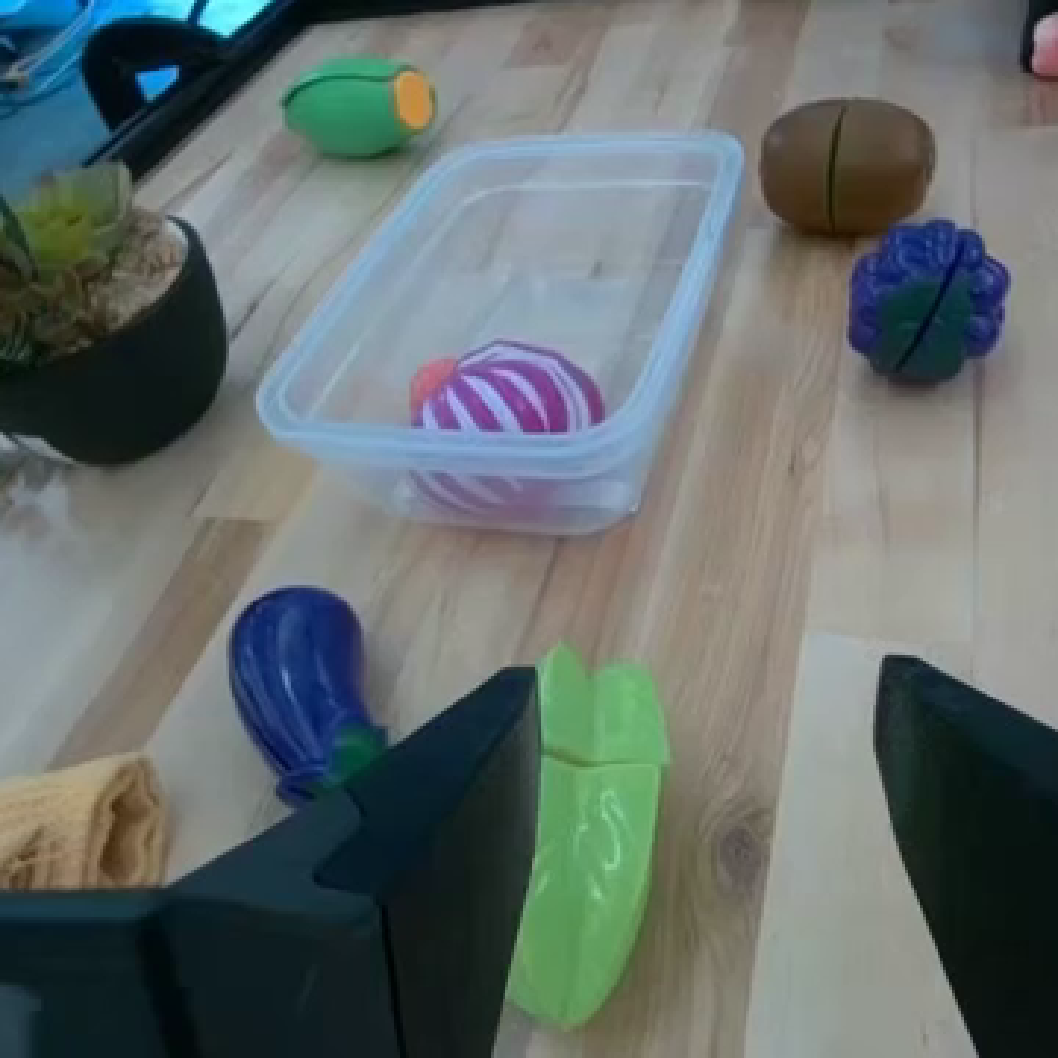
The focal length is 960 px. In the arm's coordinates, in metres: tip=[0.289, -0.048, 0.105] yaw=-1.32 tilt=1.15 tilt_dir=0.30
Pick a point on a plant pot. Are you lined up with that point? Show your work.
Plant pot: pixel (119, 395)
Where the gripper would land if lowered straight down: (733, 1049)
Gap right in the image ≈ -0.192 m
Gap up in the image ≈ 0.205 m
Image right, in the arm's axes = (cos(yaw), sin(yaw)) = (cos(-1.32), sin(-1.32)) = (0.248, -0.969)
Image up, in the arm's axes = (-sin(yaw), cos(yaw)) = (0.969, 0.248)
Move = gap right * image right + gap up * image up = -0.192 * (0.248, -0.969) + 0.205 * (0.969, 0.248) = (0.151, 0.237) m
New position = tip + move = (0.289, -0.048) + (0.151, 0.237) = (0.440, 0.189) m
Distance to move = sqrt(0.151^2 + 0.237^2) = 0.281 m
Lined up (within 0.02 m)? 0.281 >= 0.02, so no
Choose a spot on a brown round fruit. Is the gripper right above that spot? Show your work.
Brown round fruit: pixel (844, 171)
Where the gripper would land if lowered straight down: (733, 1049)
Gap right in the image ≈ 0.068 m
Gap up in the image ≈ 0.283 m
Image right, in the arm's axes = (cos(yaw), sin(yaw)) = (cos(-1.32), sin(-1.32)) = (0.248, -0.969)
Image up, in the arm's axes = (-sin(yaw), cos(yaw)) = (0.969, 0.248)
Move = gap right * image right + gap up * image up = 0.068 * (0.248, -0.969) + 0.283 * (0.969, 0.248) = (0.291, 0.004) m
New position = tip + move = (0.289, -0.048) + (0.291, 0.004) = (0.580, -0.044) m
Distance to move = sqrt(0.291^2 + 0.004^2) = 0.291 m
Lined up (within 0.02 m)? 0.291 >= 0.02, so no
